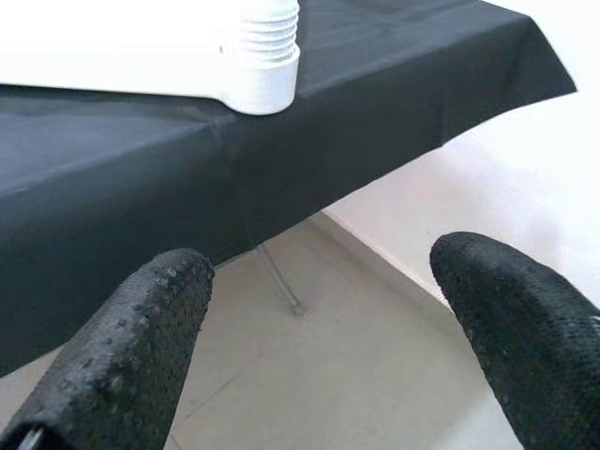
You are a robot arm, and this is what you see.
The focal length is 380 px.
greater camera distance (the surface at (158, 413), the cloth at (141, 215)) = cloth at (141, 215)
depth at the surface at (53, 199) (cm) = 22.4
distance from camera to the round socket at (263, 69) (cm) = 26.2
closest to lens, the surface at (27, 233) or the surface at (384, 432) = surface at (27, 233)
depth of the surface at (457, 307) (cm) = 9.2
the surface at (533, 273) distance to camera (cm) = 7.3
